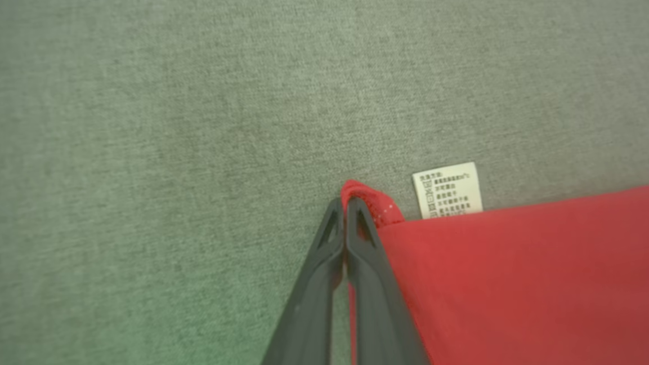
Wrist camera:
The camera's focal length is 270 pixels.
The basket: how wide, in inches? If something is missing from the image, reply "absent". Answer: absent
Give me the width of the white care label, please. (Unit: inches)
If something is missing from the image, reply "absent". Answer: 0.8
